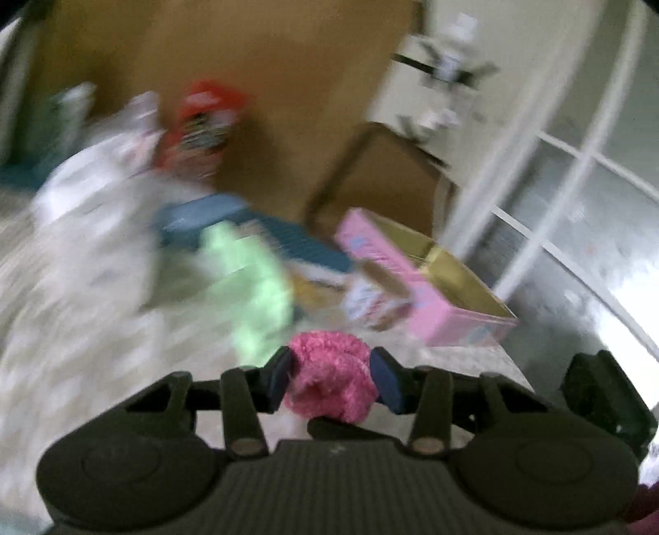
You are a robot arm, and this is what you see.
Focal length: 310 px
Prompt: What is the depth value of the spot at (107, 251)?
A: 269 mm
B: 401 mm
C: 598 mm
D: 180 mm
Response: D

Prompt: need distance the spot at (470, 216) to the spot at (590, 259)
A: 380 mm
B: 782 mm
C: 185 mm
Response: A

Prompt: Is it the spot at (470, 216) or the spot at (497, 99) that's farther from the camera?
A: the spot at (497, 99)
B: the spot at (470, 216)
Response: B

Prompt: between the spot at (590, 259) and the spot at (521, 365) which is further from camera
A: the spot at (590, 259)
B: the spot at (521, 365)
Response: B

Prompt: What's the camera's distance to the spot at (239, 391)?
A: 789 mm
B: 176 mm
C: 83 mm
D: 373 mm
Response: C

Prompt: Range to the spot at (330, 259)?
A: 253 mm
B: 506 mm
Response: B

